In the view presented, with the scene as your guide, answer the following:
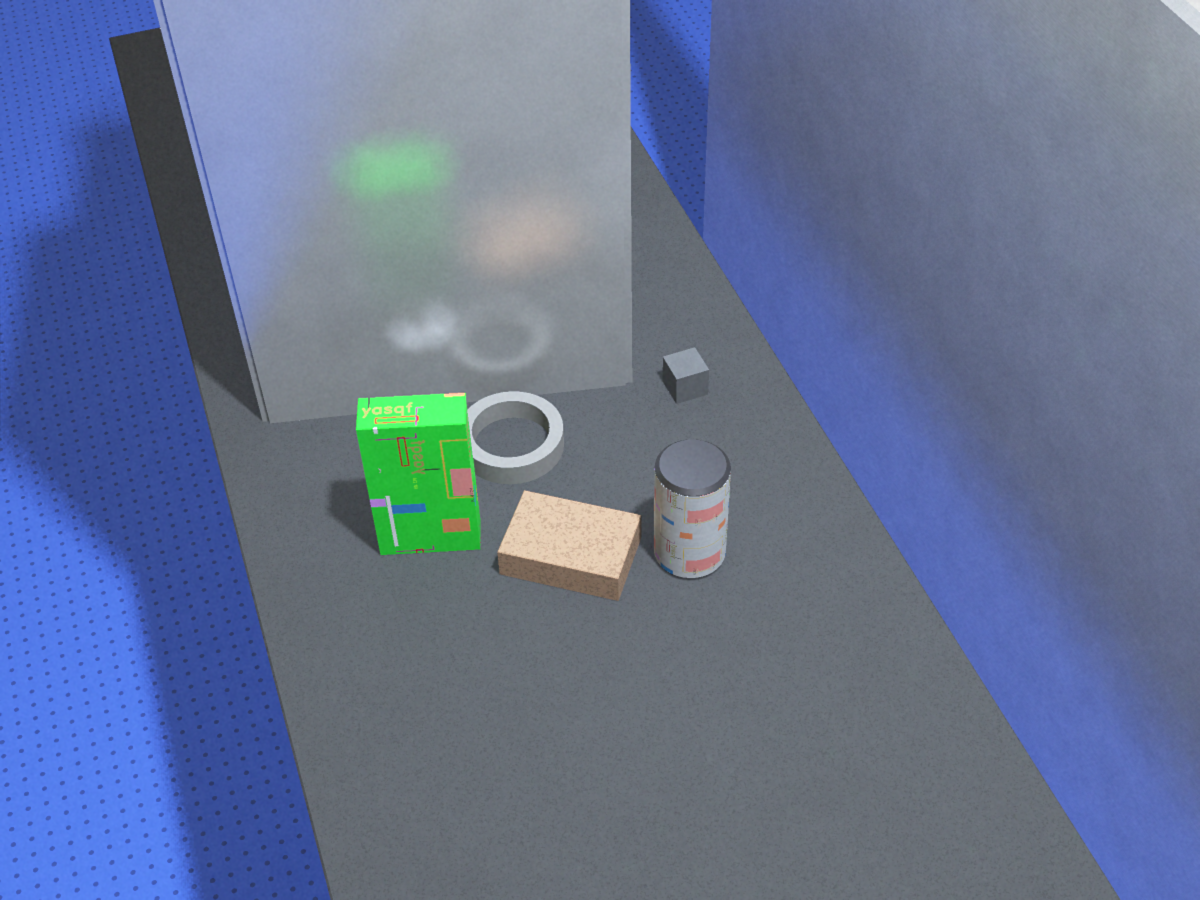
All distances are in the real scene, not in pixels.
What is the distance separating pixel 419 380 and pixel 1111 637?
2.633 feet

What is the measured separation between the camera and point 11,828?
212.3cm

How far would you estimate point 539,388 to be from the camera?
61.63 inches

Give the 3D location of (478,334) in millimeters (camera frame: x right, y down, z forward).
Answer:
(-118, -112, 1501)

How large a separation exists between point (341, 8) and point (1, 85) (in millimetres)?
2413

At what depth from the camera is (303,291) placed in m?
1.433

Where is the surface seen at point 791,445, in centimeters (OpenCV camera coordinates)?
(18.7, -0.4, 151.7)

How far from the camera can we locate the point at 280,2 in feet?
3.994

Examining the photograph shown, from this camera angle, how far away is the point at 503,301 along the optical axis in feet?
4.837

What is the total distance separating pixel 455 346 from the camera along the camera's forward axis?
150.9 centimetres

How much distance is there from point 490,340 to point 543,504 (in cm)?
18.5

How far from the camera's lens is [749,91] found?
2.287 meters

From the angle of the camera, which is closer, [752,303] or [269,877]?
[269,877]

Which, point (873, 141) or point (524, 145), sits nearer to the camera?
point (524, 145)

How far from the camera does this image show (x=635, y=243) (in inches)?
68.11

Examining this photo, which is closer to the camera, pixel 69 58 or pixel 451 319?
pixel 451 319

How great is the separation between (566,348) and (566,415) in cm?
6.9
